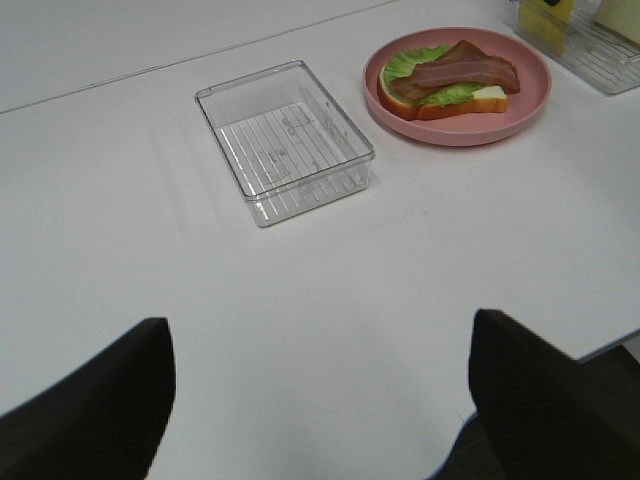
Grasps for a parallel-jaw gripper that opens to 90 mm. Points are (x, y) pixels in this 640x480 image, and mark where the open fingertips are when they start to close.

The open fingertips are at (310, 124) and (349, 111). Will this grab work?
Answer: Yes

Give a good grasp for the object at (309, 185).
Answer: [[313, 130], [354, 116]]

